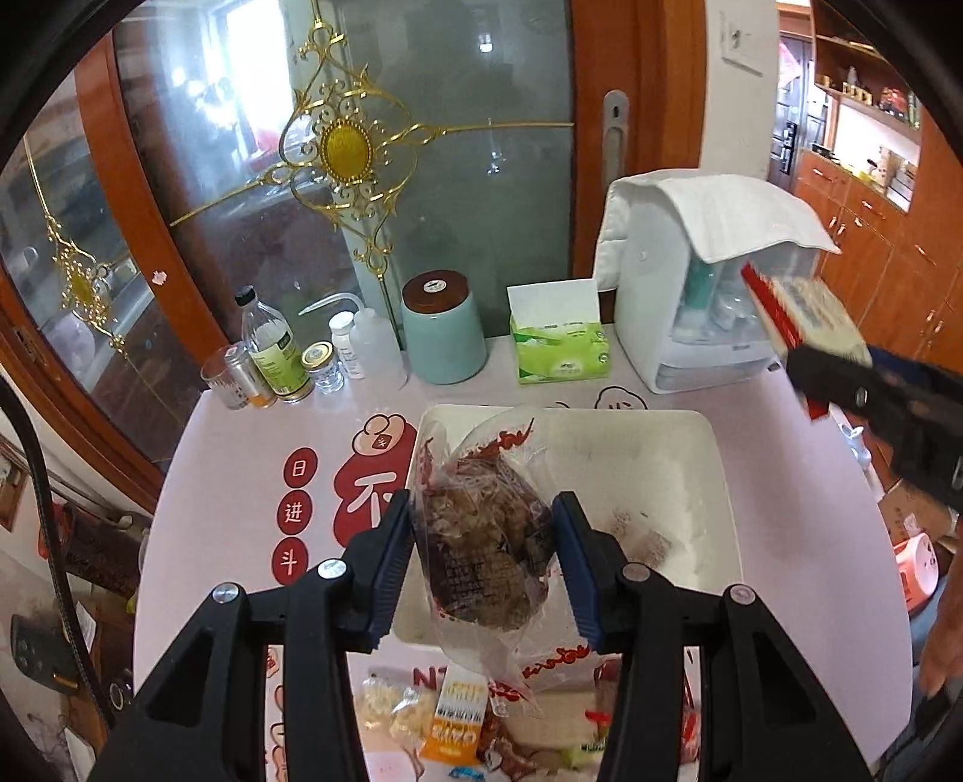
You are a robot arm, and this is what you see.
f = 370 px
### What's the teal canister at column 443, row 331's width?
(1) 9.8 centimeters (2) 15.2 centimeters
(1) 9.8 centimeters

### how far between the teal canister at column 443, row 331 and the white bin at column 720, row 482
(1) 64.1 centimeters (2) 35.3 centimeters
(2) 35.3 centimeters

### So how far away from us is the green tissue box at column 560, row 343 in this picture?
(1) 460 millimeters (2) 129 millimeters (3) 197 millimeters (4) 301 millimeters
(1) 460 millimeters

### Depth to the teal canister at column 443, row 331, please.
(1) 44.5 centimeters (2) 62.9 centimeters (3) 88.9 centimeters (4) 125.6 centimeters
(1) 44.5 centimeters

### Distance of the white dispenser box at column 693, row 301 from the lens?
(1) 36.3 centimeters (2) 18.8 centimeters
(1) 36.3 centimeters

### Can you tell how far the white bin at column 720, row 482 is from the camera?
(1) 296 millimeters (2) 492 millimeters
(1) 296 millimeters

